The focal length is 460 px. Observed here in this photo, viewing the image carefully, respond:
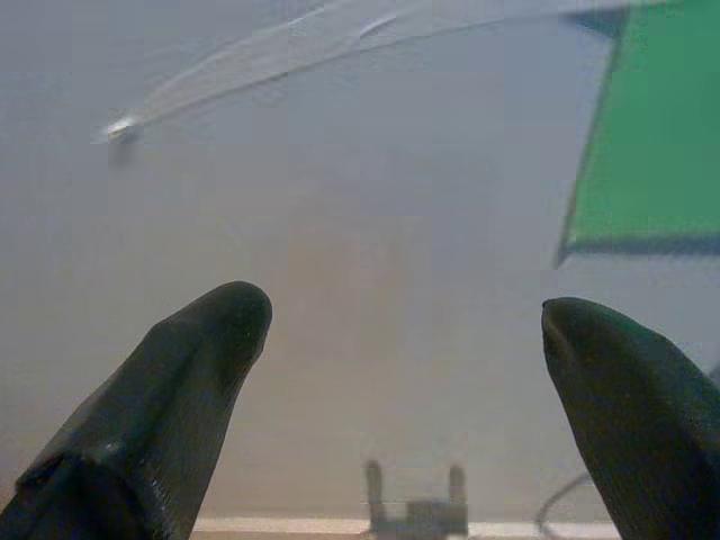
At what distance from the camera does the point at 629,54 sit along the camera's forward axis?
18.4cm

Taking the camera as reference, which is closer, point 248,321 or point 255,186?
point 248,321

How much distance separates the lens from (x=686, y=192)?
230 millimetres

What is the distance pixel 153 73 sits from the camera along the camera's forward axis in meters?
0.201

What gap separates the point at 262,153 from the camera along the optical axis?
0.765 ft

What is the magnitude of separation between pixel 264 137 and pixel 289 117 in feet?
0.059

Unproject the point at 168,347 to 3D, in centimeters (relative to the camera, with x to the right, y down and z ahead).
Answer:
(-3.0, 1.2, 7.0)

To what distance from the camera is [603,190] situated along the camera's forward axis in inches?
9.25

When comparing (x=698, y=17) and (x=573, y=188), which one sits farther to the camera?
(x=573, y=188)

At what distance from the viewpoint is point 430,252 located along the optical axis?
278 millimetres

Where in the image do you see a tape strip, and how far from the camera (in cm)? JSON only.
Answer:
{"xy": [336, 25], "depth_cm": 18.3}

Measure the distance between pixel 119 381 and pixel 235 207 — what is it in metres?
0.208

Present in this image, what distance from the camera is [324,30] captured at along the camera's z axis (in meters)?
0.184

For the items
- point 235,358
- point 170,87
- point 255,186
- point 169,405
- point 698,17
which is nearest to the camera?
point 169,405

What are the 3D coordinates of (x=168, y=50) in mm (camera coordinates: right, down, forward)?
(-83, -93, 193)

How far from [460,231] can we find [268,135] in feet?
0.387

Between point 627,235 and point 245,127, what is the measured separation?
21.3 cm

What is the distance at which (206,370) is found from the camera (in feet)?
0.241
